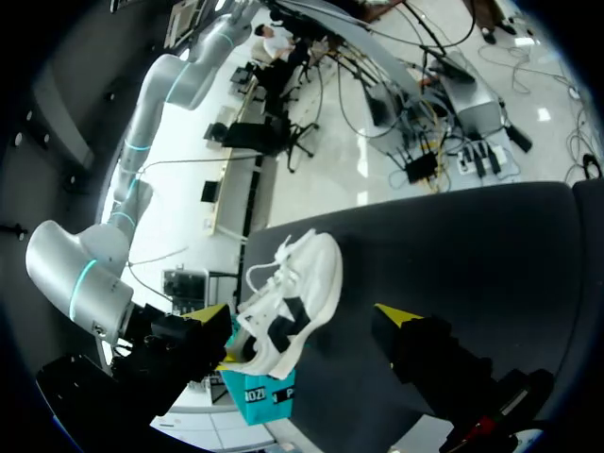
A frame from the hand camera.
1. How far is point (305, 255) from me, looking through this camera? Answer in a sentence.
The camera is separated from point (305, 255) by 33 centimeters.
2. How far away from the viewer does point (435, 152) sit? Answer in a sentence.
In this image, the depth of point (435, 152) is roughly 82 centimeters.
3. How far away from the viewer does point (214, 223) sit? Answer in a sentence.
Point (214, 223) appears at a camera distance of 249 centimeters.
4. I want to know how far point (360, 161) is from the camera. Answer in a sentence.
Relative to the camera, point (360, 161) sits at a depth of 147 centimeters.
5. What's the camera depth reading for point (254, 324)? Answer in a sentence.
Seen from the camera, point (254, 324) lies at a depth of 27 centimeters.
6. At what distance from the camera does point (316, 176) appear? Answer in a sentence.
The range from the camera to point (316, 176) is 194 centimeters.
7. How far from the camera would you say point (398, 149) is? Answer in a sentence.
In this image, the depth of point (398, 149) is roughly 95 centimeters.
